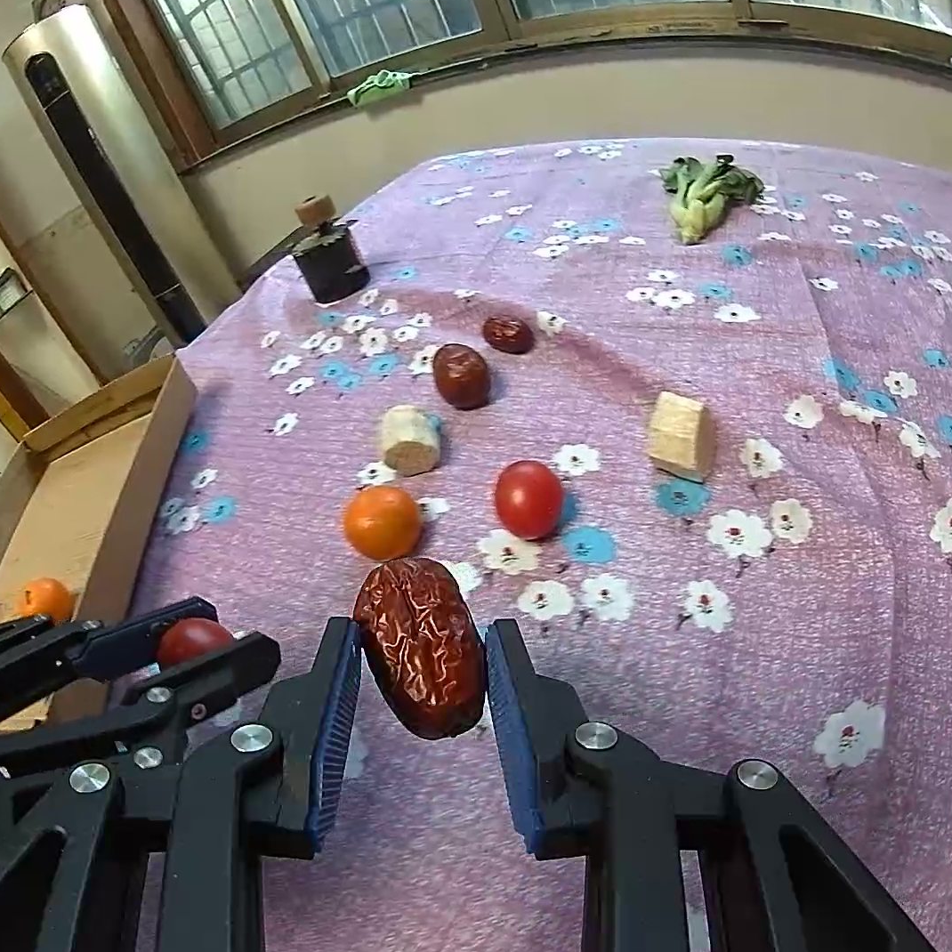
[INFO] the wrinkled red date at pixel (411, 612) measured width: 25 millimetres
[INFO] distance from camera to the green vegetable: 346 millimetres
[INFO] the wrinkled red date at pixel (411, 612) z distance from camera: 121 millimetres
